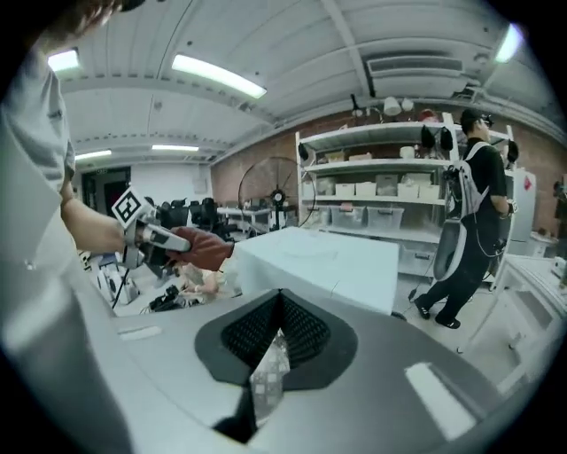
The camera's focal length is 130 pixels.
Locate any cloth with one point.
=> <197, 248>
